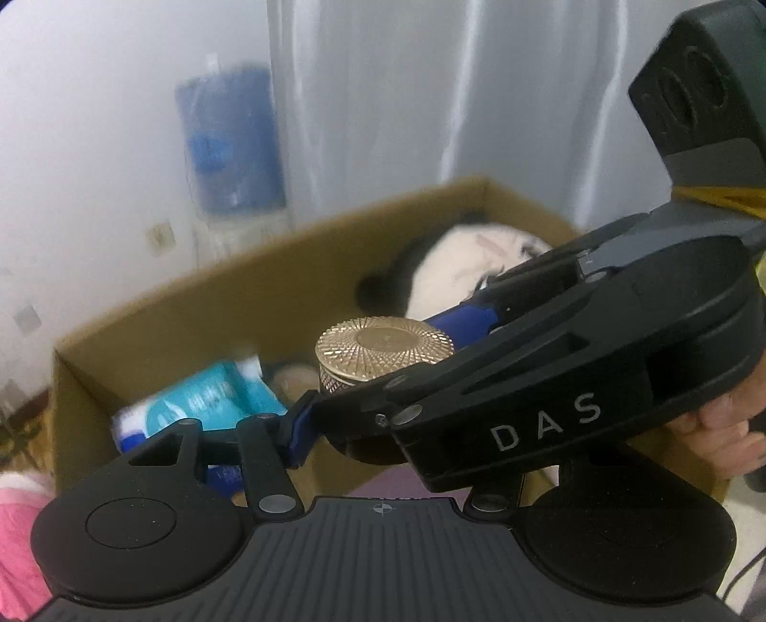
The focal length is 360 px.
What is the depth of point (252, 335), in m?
0.222
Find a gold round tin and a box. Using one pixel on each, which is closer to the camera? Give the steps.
Gold round tin: pixel (365, 348), depth ≈ 13.0 cm
Box: pixel (269, 301), depth ≈ 21.8 cm
Compare the depths: 13.0 < 21.8
Closer to the camera: gold round tin
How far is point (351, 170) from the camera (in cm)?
50.4
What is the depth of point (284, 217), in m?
0.819
